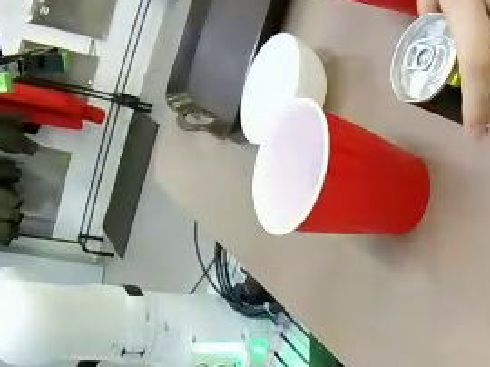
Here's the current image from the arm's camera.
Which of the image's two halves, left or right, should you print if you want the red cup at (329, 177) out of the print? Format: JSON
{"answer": "left"}
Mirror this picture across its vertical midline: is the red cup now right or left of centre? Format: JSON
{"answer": "left"}
